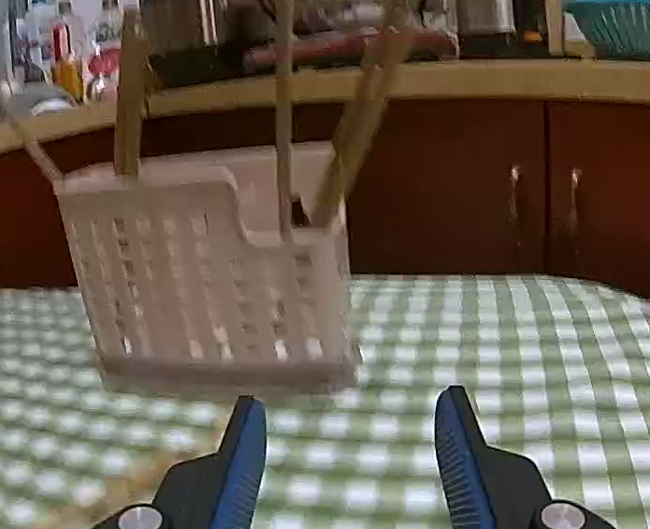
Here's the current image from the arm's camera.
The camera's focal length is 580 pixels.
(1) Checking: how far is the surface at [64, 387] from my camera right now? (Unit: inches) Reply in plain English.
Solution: In this image, the depth of the surface at [64, 387] is roughly 15.3 in.
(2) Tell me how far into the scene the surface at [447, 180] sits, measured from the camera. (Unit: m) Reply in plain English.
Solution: The surface at [447, 180] is at a depth of 0.695 m.
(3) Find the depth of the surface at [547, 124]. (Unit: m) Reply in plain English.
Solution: The z-distance from the camera to the surface at [547, 124] is 0.597 m.
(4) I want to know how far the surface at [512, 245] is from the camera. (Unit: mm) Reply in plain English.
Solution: Relative to the camera, the surface at [512, 245] sits at a depth of 672 mm.
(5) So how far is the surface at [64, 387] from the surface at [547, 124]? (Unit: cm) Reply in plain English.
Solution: In the real scene, the surface at [64, 387] and the surface at [547, 124] are separated by 54.8 cm, point to point.
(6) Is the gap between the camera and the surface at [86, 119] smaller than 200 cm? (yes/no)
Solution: yes
